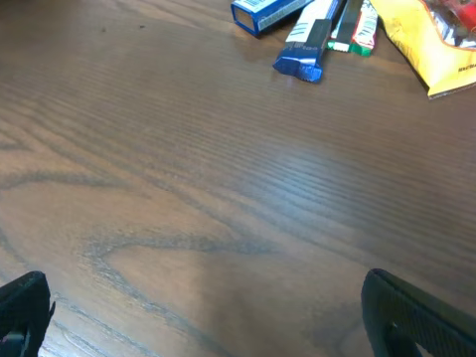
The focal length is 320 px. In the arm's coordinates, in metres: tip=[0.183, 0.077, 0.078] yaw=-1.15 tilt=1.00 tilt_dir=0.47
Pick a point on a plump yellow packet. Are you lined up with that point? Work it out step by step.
Plump yellow packet: pixel (454, 66)
Spot straight below the gripper: (212, 335)
Gap right in the picture ~ 0.175 m
Gap up in the picture ~ 0.168 m
Picture right, in the arm's axes = (cos(yaw), sin(yaw)) = (cos(-1.15), sin(-1.15)) = (0.408, -0.913)
Picture up, in the arm's axes = (-sin(yaw), cos(yaw)) = (0.913, 0.408)
Move = gap right * picture right + gap up * picture up = 0.175 * (0.408, -0.913) + 0.168 * (0.913, 0.408) = (0.225, -0.091) m
New position = tip + move = (0.183, 0.077) + (0.225, -0.091) = (0.408, -0.014) m
Distance to move = sqrt(0.225**2 + (-0.091)**2) = 0.243 m
Lined up (within 0.02 m)? 0.243 >= 0.02, so no
